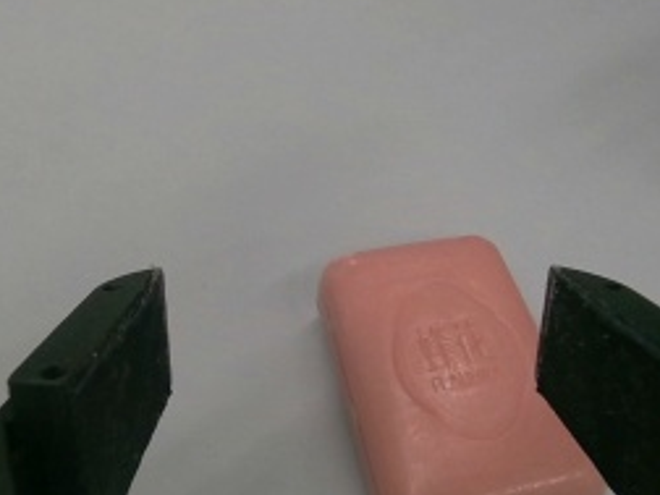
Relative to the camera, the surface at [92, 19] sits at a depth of 26.4 cm.
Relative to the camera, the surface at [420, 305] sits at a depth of 14.7 cm.
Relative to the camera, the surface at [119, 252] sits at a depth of 18.5 cm.
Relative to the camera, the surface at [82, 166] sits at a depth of 20.7 cm.
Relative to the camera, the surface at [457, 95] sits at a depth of 24.6 cm.
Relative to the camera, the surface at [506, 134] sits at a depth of 23.2 cm.
